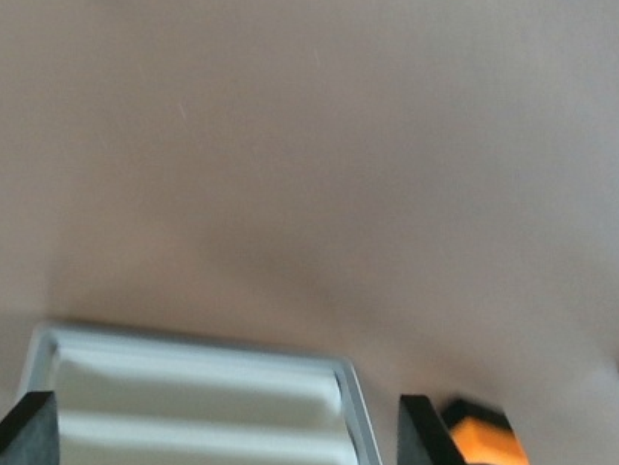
Comparing the spot at pixel [250, 400] with the spot at pixel [229, 179], the nearer to the camera is the spot at pixel [229, 179].
Measured point to point, the spot at pixel [127, 267] and the spot at pixel [70, 382] are 10.9 cm apart.
Comparing the spot at pixel [127, 267] and the spot at pixel [225, 61], the smaller distance from the camera belongs to the spot at pixel [225, 61].
The range from the camera to the spot at pixel [146, 100] is 36.9 cm.
In camera coordinates, the spot at pixel [88, 421] has a depth of 42.5 cm.
The camera's distance to the spot at pixel [70, 382] comes out to 46.5 cm.
Between the spot at pixel [225, 61] and the spot at pixel [146, 100], the distance is 5.9 cm.
